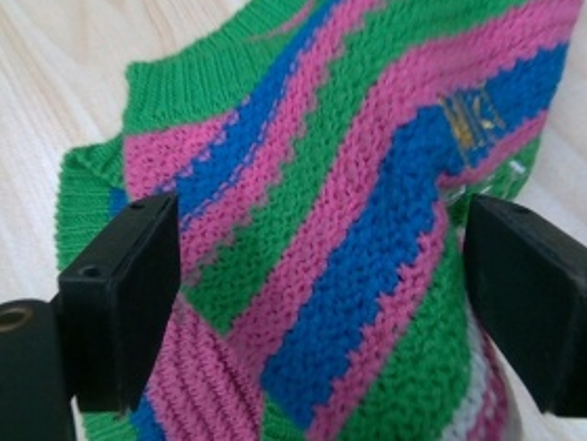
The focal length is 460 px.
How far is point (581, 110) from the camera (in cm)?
14.0
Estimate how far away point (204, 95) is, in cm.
13.1
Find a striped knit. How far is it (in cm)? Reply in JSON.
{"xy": [357, 148], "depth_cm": 9.1}
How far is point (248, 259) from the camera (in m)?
0.097
